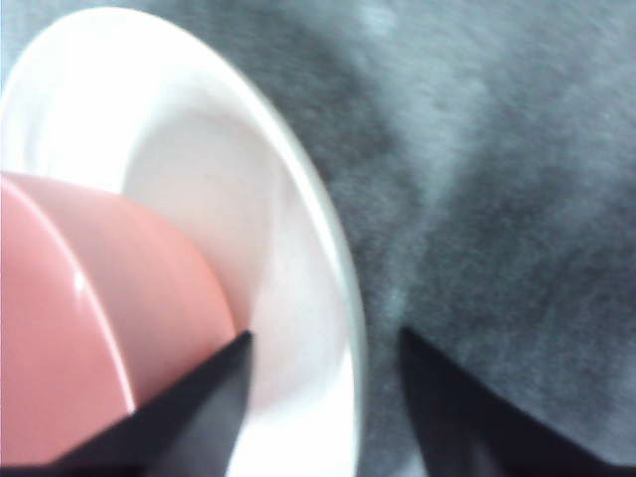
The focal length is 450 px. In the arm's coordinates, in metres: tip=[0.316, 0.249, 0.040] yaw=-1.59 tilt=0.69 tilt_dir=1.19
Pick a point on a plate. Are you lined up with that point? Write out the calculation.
Plate: pixel (117, 103)
Going straight down, the gripper lands at: (329, 344)
Gap right in the picture ≈ -0.078 m
Gap up in the picture ≈ 0.068 m
Picture right, in the arm's axes = (cos(yaw), sin(yaw)) = (cos(-1.59), sin(-1.59)) = (-0.019, -1.000)
Picture up, in the arm's axes = (-sin(yaw), cos(yaw)) = (1.000, -0.019)
Move = gap right × picture right + gap up × picture up = -0.078 × (-0.019, -1.000) + 0.068 × (1.000, -0.019) = (0.069, 0.077) m
Target = tip + move = (0.316, 0.249) + (0.069, 0.077) = (0.385, 0.326) m
Length of the move = √(0.069² + 0.077²) = 0.103 m
Lined up (within 0.02 m)? 0.103 ≥ 0.02, so no
